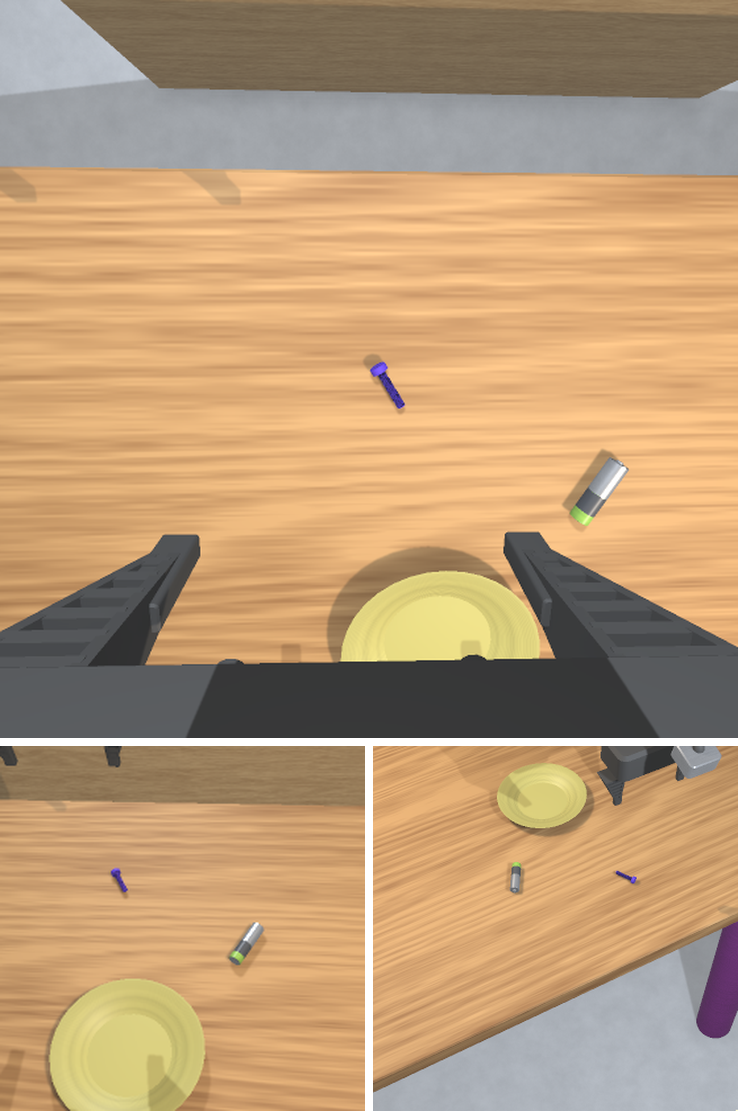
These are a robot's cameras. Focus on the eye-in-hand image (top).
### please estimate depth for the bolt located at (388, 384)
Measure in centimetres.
30 centimetres

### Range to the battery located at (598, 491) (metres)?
0.32 metres

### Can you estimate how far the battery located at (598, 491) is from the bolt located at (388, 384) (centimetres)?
17 centimetres

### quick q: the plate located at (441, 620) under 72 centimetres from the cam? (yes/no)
yes

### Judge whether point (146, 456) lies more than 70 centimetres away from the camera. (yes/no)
no

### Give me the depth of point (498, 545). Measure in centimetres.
34 centimetres

